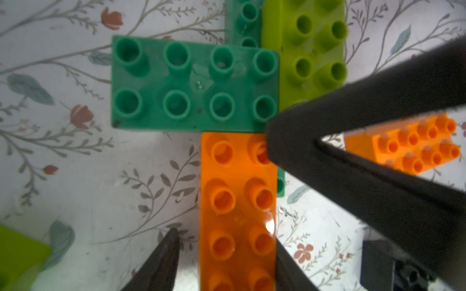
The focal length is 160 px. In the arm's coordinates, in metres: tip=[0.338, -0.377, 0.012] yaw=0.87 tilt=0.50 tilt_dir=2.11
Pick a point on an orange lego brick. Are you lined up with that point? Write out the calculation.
Orange lego brick: at (410, 144)
Where the gripper would land: (221, 234)
Offset right in the image ≈ 0.117 m
Offset up in the image ≈ 0.049 m
Image right, in the arm's axes = (cos(yaw), sin(yaw)) = (cos(0.87), sin(0.87)) = (0.645, 0.764)
Image up, in the arm's axes = (-sin(yaw), cos(yaw)) = (-0.764, 0.645)
Move = offset right * image right + offset up * image up = 0.117 * (0.645, 0.764) + 0.049 * (-0.764, 0.645) = (0.038, 0.121) m
Target = tip + move = (0.338, -0.377) + (0.038, 0.121) = (0.376, -0.256) m
Distance to move = sqrt(0.038^2 + 0.121^2) = 0.127 m
Lined up (within 0.02 m)? 0.127 >= 0.02, so no
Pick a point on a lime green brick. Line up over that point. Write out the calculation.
Lime green brick: at (303, 26)
Where the gripper would land: (221, 234)
Offset right in the image ≈ 0.033 m
Offset up in the image ≈ 0.099 m
Image right, in the arm's axes = (cos(yaw), sin(yaw)) = (cos(0.87), sin(0.87)) = (0.645, 0.764)
Image up, in the arm's axes = (-sin(yaw), cos(yaw)) = (-0.764, 0.645)
Move = offset right * image right + offset up * image up = 0.033 * (0.645, 0.764) + 0.099 * (-0.764, 0.645) = (-0.054, 0.089) m
Target = tip + move = (0.338, -0.377) + (-0.054, 0.089) = (0.284, -0.288) m
Distance to move = sqrt((-0.054)^2 + 0.089^2) = 0.104 m
Lined up before the move (within 0.02 m)? 0.104 >= 0.02, so no
